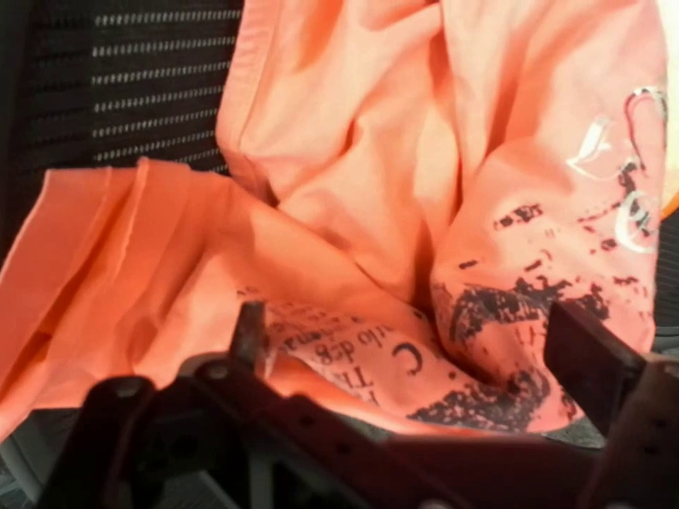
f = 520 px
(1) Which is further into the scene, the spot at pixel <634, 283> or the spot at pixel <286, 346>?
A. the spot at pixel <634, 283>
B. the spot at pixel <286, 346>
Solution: A
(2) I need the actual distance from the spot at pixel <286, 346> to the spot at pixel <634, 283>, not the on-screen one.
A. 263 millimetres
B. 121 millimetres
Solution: B
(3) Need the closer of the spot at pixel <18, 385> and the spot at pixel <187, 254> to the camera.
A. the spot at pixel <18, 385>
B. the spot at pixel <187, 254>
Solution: A
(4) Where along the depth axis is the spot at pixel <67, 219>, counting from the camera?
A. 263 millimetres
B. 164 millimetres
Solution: B
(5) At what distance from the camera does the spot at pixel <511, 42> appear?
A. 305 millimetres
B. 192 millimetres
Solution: B
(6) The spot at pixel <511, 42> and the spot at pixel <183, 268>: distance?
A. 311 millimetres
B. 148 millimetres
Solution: B
